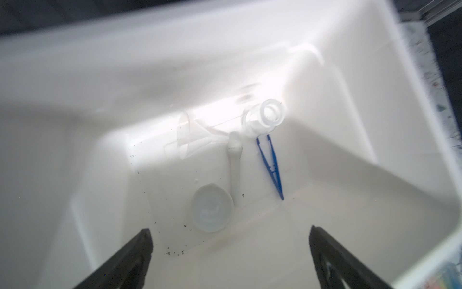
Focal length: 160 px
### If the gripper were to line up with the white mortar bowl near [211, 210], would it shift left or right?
Left.

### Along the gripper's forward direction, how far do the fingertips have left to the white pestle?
About 17.0 cm.

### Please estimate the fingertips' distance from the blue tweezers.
About 20.7 cm.

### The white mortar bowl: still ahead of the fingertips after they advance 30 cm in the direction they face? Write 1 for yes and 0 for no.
0

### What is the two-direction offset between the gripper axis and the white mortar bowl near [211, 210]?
3.0 cm to the left and 11.6 cm down.

